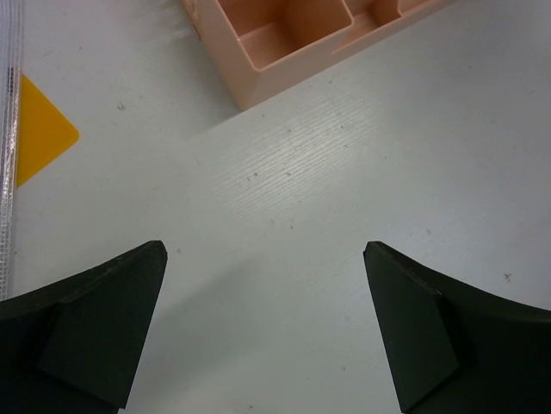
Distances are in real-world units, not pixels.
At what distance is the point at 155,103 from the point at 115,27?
7.1cm

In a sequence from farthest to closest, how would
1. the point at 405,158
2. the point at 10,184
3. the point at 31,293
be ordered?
the point at 405,158 > the point at 10,184 > the point at 31,293

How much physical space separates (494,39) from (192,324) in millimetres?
428

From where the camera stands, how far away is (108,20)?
279mm

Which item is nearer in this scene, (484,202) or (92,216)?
(92,216)

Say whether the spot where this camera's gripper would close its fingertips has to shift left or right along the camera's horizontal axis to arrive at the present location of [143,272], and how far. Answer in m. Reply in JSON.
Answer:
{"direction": "left", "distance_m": 0.045}

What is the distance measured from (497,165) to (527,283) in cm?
13.4

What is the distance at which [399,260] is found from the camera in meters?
0.114

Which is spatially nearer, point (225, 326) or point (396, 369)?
point (396, 369)

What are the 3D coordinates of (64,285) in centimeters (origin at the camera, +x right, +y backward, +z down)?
(-6.0, -9.4, 2.1)

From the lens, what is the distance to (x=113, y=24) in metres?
0.280

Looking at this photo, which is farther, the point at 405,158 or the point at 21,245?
the point at 405,158

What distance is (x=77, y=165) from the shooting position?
271mm

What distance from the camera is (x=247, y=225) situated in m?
0.300

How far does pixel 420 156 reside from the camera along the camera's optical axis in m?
0.340

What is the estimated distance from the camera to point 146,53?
0.285 metres

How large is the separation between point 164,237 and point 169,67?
5.76 inches

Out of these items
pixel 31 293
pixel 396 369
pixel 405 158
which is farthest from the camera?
pixel 405 158

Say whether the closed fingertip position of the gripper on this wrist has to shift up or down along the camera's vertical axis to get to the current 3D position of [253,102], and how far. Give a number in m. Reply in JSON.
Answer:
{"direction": "up", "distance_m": 0.110}

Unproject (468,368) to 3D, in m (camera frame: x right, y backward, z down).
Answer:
(0.040, -0.070, 0.033)

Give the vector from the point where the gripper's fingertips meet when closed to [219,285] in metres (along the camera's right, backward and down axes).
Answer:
(-0.045, -0.144, 0.048)

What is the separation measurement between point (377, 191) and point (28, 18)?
1.087ft

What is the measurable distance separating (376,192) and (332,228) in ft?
0.189

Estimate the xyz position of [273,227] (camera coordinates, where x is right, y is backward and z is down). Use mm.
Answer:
(-4, -305, 14)

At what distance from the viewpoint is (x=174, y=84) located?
0.290 m

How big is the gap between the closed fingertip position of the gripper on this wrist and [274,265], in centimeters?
15.8

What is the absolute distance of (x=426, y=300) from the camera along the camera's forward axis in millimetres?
89
